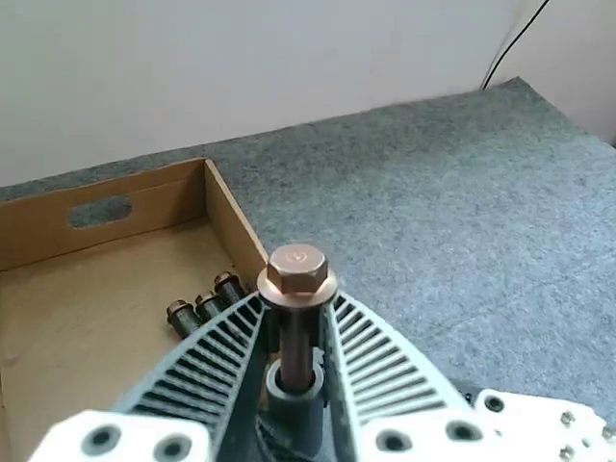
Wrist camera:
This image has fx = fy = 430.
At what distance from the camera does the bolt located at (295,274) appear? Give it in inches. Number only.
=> 4.4
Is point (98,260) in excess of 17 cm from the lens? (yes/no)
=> Yes.
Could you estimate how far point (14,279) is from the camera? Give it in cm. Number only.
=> 32.6
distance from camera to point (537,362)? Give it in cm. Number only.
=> 34.0
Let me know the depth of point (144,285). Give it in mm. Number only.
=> 335
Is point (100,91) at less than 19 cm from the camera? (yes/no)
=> No.
